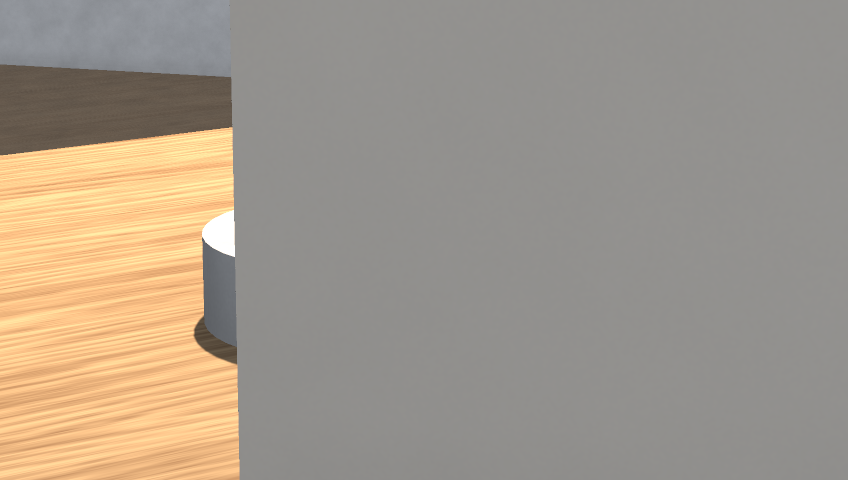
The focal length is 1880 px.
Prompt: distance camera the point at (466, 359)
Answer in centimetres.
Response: 23.4

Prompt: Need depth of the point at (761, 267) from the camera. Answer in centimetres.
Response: 22.1

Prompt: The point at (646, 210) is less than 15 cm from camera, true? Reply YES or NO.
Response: NO

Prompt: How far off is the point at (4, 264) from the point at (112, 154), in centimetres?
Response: 10.4

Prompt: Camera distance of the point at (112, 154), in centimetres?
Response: 53.0

